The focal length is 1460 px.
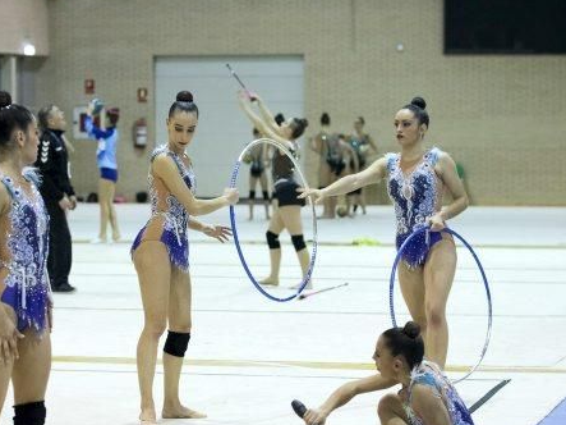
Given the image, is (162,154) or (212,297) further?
(212,297)

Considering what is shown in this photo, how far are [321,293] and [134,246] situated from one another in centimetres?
779

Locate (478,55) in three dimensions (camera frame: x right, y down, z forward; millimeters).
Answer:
(4753, -3805, 35619)

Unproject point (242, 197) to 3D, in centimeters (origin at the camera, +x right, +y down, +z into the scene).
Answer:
(-107, -38, 3794)

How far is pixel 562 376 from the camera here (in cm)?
1144

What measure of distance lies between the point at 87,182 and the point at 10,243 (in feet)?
103

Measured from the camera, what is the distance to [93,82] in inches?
1473

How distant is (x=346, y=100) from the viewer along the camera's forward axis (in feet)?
119

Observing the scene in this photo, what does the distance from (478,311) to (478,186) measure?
2063 centimetres

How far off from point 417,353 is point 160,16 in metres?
30.5

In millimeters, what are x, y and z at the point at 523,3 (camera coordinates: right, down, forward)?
(5763, -5011, 35195)

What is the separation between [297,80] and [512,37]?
17.8 ft

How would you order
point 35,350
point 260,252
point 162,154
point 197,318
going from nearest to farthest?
point 35,350 < point 162,154 < point 197,318 < point 260,252

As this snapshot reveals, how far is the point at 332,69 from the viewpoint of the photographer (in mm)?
36400

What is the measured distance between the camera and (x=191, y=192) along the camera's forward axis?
9.68m

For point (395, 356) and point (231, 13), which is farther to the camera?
point (231, 13)

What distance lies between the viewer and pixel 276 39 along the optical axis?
36584mm

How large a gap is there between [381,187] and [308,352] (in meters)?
23.7

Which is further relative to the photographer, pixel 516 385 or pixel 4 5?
pixel 4 5

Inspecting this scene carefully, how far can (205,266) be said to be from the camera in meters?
21.0

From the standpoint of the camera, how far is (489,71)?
117 feet

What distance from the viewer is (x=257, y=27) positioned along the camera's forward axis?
36646 millimetres

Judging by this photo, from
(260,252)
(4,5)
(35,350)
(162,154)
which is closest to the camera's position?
(35,350)
